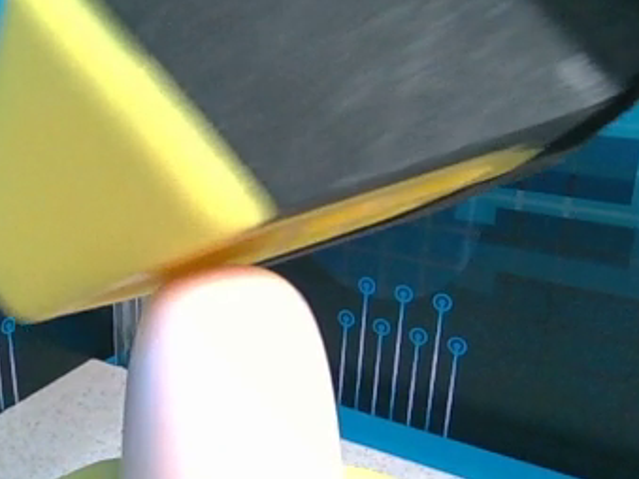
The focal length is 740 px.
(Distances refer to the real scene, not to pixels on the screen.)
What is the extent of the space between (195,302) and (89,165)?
1.6 centimetres

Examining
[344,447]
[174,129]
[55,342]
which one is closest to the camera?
[174,129]

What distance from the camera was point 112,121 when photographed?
63 millimetres

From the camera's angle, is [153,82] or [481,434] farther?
[481,434]

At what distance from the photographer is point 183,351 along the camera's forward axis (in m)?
0.065

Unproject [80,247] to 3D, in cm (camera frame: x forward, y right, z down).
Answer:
(7.0, -2.4, 0.1)

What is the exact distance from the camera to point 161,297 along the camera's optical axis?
0.069 m

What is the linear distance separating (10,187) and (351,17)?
38 millimetres

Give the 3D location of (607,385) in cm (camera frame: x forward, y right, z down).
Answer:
(64.6, 23.9, 12.2)

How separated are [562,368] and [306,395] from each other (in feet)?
2.080

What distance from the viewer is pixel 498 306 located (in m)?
0.668

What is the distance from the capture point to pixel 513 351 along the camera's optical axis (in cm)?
67.3

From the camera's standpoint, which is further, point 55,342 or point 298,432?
point 55,342

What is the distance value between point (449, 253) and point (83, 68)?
62.7 centimetres

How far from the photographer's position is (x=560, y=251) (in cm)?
63.3

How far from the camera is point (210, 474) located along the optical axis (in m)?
0.061

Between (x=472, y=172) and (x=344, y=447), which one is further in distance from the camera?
(x=344, y=447)

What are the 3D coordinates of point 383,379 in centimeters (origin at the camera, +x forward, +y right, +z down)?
(73.7, 6.1, 13.8)

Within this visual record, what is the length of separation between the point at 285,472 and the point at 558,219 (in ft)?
1.963

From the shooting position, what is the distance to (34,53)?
0.211 ft

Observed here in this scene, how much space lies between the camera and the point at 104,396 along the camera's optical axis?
73.2cm

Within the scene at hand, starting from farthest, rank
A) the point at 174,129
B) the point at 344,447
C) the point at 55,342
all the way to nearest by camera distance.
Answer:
1. the point at 55,342
2. the point at 344,447
3. the point at 174,129

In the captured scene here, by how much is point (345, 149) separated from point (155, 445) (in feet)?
0.100
